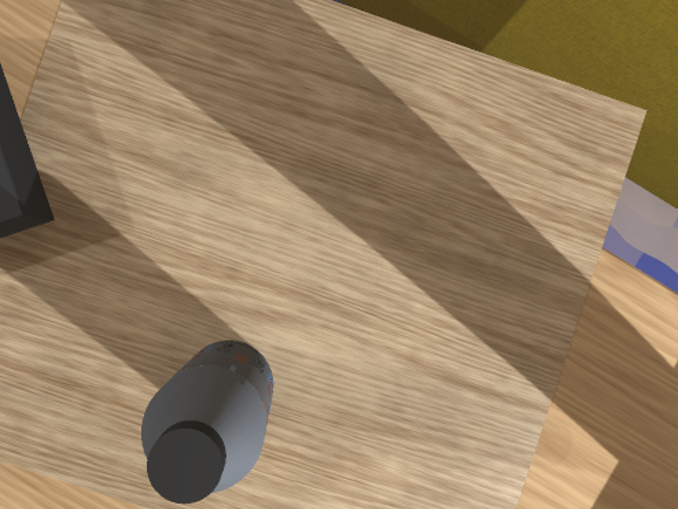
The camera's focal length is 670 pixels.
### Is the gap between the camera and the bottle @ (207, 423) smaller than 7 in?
No.

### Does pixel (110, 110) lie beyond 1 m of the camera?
No.

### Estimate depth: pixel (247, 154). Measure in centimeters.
43.0 cm or so.

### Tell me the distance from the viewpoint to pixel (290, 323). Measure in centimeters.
Pixel (290, 323) sits about 43.1 cm away.

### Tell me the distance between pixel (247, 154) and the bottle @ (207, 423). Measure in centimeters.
I get 20.0 cm.

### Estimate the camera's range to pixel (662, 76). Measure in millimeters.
Roughly 822 mm.

